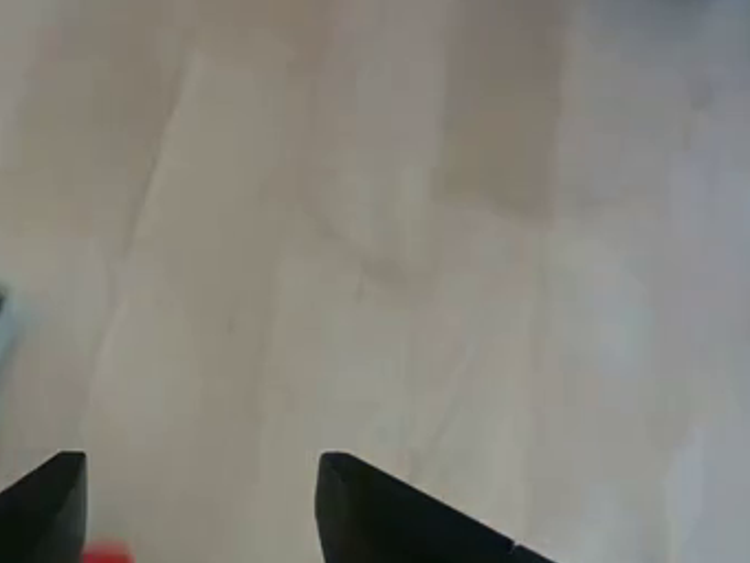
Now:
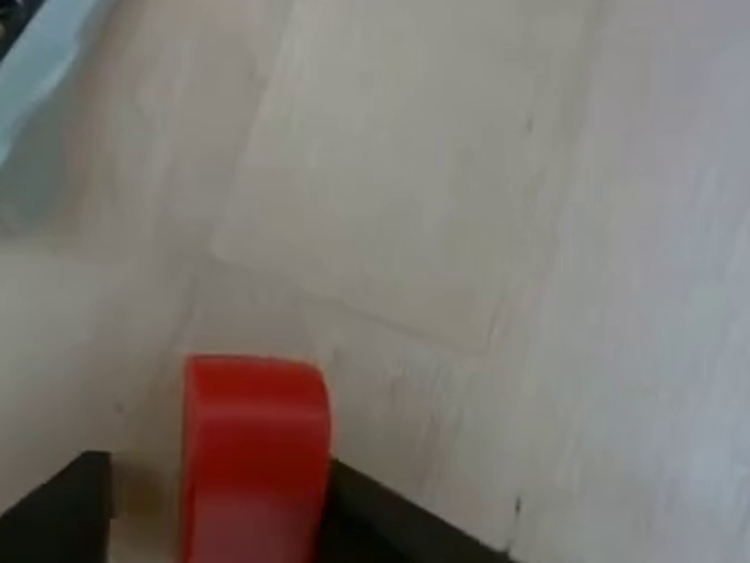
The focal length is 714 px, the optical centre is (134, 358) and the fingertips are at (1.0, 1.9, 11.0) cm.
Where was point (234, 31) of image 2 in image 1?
[68, 364]
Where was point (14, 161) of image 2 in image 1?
out of view
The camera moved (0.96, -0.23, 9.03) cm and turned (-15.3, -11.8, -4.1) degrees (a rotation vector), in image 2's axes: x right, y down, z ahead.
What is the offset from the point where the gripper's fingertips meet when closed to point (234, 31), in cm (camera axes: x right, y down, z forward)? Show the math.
Same point in image 1: (68, 364)
Lens distortion: small
Without the rotation = (68, 364) rotated by (15.3, 11.8, 4.1) degrees = (223, 169)
Parallax in y = 169 - 31 = 138 px
Pixels from centre = 169 - 358 = -189 px
Depth = (focal length × move down - pixels from centre × move ahead) / parallax = (714 × (-0.23) - (-189) × 9.03) / 138 = (-164.22 - (-1706.67)) / 138 = 1542.45 / 138 = 11.2 cm
Right of the camera = (x - centre x) × depth / focal length = (234 - 134) × 11.2 / 714 = 1.6 cm
Down from the camera = (y - centre y) × depth / focal length = (31 - 358) × 11.2 / 714 = -5.1 cm
Offset = (right, down, depth) - fingertips = (1.6, -5.1, 11.2) - (1.0, 1.9, 11.0) = (0.6, -7.0, 0.2) cm
Between the fingers? no
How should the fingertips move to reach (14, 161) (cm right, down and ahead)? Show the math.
Same point in image 1: out of view, so can't triangulate
Depth ≈ 9.6 cm
Right of the camera = (x - centre x) × depth / focal length = (14 - 134) × 9.6 / 714 = -1.6 cm
Down from the camera = (y - centre y) × depth / focal length = (161 - 358) × 9.6 / 714 = -2.6 cm
Offset = (right, down, depth) - fingertips = (-1.6, -2.6, 9.6) - (1.0, 1.9, 11.0) = (-2.6, -4.5, -1.4) cm
Between the fingers? no
